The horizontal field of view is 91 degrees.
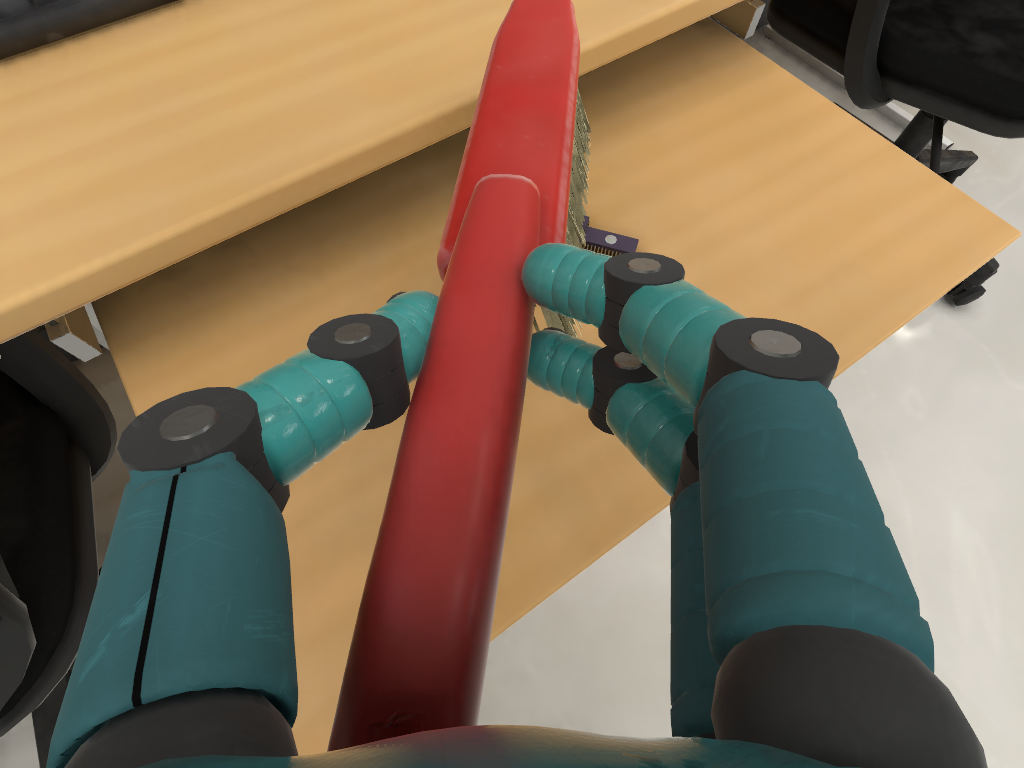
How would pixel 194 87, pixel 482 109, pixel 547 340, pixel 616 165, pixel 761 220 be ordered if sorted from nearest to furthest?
pixel 547 340, pixel 482 109, pixel 194 87, pixel 761 220, pixel 616 165

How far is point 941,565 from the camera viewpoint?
87.7cm

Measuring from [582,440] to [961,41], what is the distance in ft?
2.94

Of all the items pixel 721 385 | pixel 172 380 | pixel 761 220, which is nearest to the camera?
pixel 721 385

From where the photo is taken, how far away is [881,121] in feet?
4.47

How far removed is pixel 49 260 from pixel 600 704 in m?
0.87

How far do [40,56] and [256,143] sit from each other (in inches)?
6.18

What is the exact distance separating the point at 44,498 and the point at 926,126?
4.650 feet

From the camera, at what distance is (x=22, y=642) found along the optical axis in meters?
0.36

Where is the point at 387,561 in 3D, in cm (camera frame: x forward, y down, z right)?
(8.0, 2.8, -2.0)

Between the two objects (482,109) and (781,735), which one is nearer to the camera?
(781,735)

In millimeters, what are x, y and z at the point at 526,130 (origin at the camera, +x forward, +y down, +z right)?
(161, -81, 5)

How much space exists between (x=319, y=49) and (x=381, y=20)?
4.3 centimetres

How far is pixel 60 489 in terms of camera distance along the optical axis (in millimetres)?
471

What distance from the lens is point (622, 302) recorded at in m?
0.10

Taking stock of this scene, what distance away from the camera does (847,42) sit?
0.74 m

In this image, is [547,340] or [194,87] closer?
[547,340]

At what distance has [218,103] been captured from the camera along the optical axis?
271mm

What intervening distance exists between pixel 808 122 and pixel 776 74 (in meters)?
0.06

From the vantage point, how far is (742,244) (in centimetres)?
35.9

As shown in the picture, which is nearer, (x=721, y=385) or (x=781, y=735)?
(x=781, y=735)

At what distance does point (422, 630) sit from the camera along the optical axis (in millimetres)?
74

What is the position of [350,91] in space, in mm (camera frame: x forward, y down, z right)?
(275, -160, -88)
